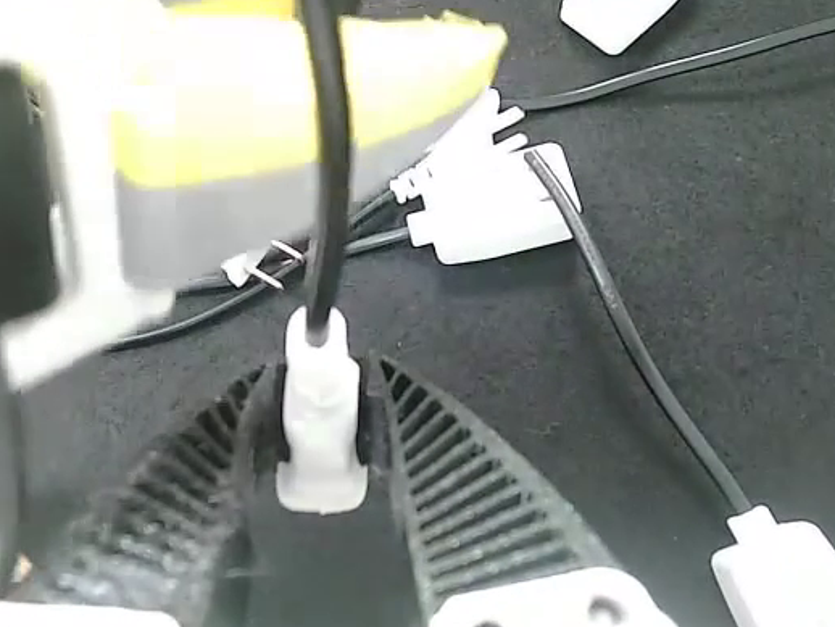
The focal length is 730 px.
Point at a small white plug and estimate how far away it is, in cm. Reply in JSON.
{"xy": [323, 481], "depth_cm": 13.0}
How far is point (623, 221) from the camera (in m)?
0.26
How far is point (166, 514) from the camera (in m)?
0.09
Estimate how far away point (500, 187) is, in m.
0.25
